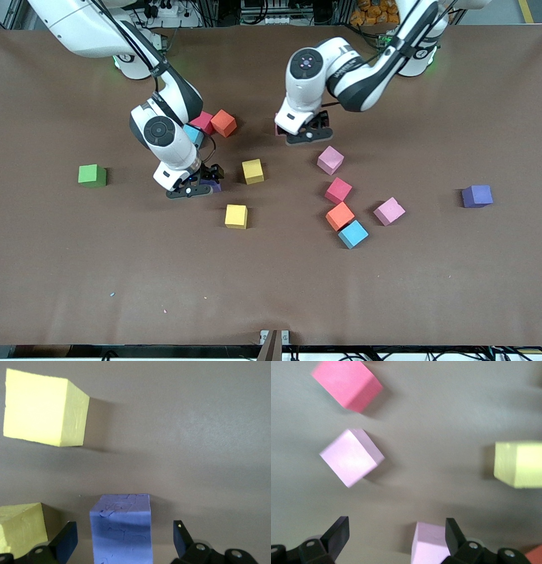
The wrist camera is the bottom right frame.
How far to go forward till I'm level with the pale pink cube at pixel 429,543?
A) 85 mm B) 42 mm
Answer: A
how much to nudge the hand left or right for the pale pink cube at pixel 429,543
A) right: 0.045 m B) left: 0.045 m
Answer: A
